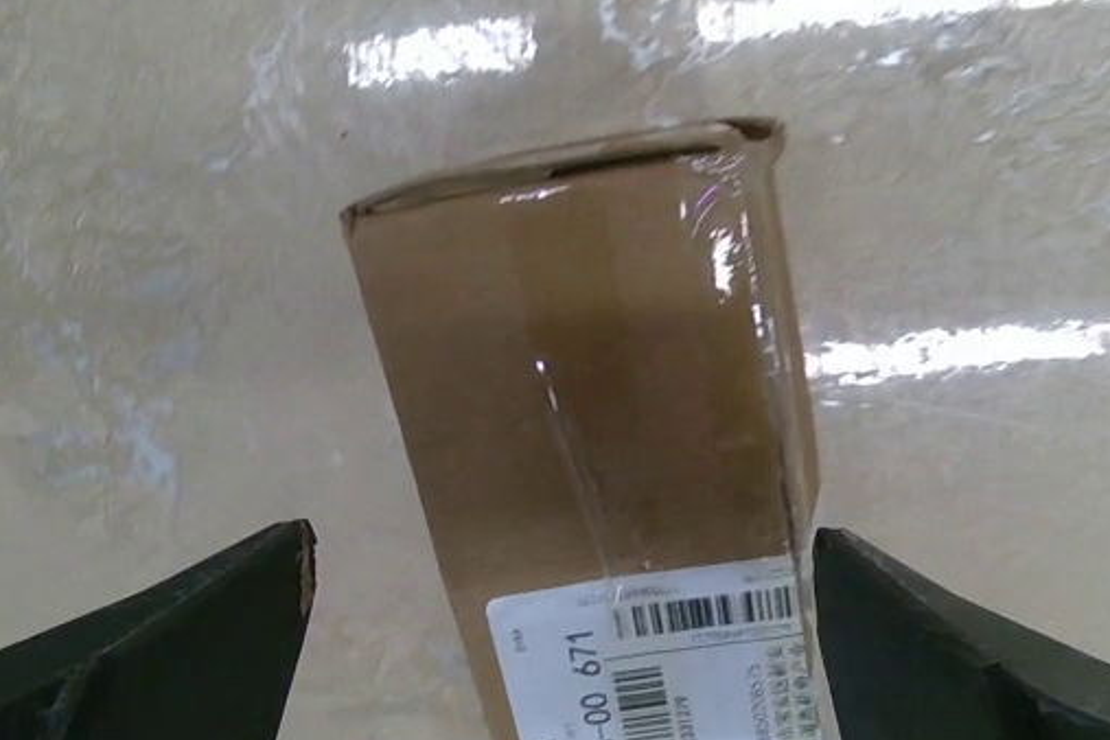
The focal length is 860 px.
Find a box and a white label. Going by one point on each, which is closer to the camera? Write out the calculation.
Box: at (581, 303), depth ~ 15.2 cm
White label: at (660, 690), depth ~ 18.2 cm
Depths: 15.2 < 18.2
Closer to the camera: box
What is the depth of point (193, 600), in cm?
10.4
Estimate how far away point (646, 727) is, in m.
0.185
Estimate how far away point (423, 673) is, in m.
0.270
